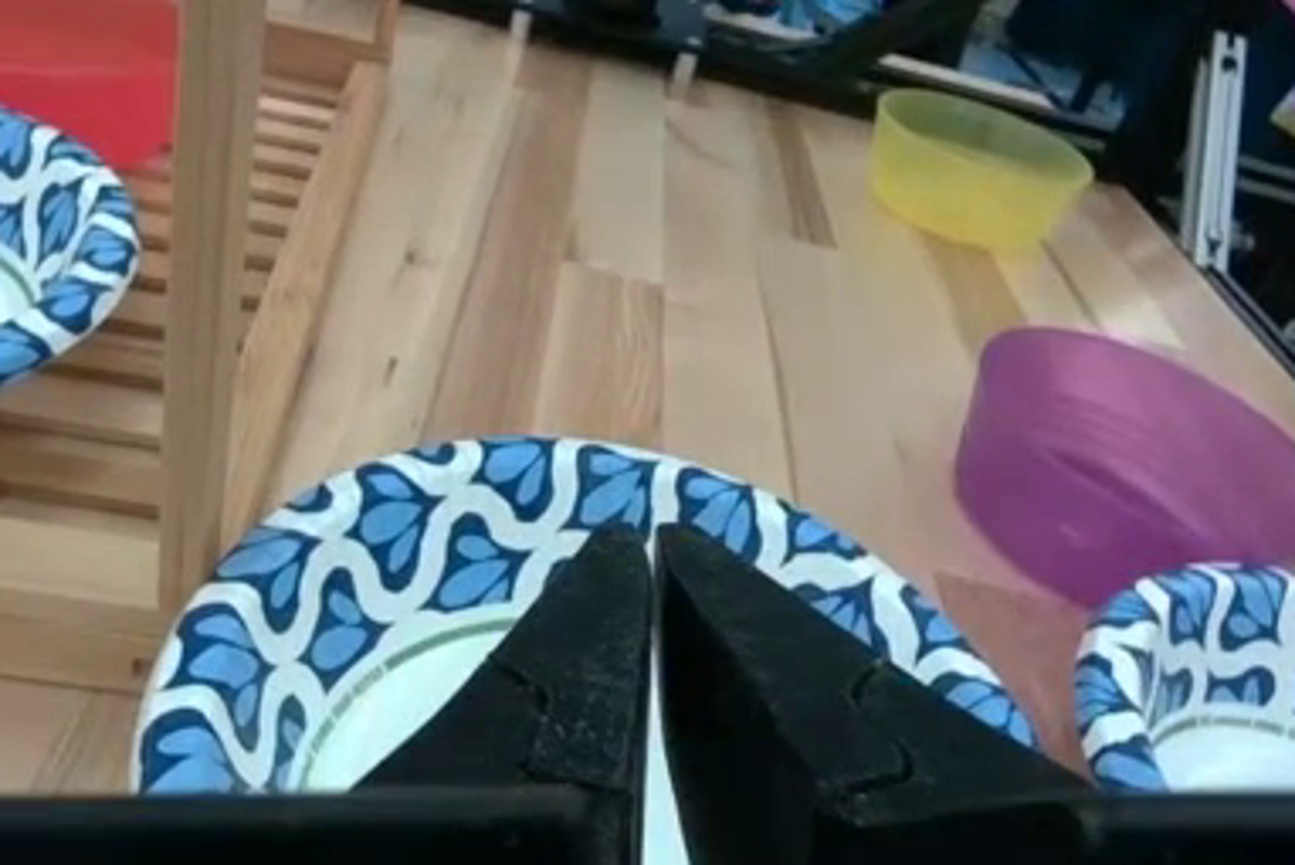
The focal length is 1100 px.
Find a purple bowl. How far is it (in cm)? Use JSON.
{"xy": [1154, 452], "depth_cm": 40.1}
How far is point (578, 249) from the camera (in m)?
0.483
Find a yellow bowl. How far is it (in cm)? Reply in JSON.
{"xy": [981, 174], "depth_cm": 58.0}
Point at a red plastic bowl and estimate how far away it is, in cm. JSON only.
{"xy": [38, 35], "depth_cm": 43.6}
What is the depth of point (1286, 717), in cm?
30.6
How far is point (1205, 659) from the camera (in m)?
0.297
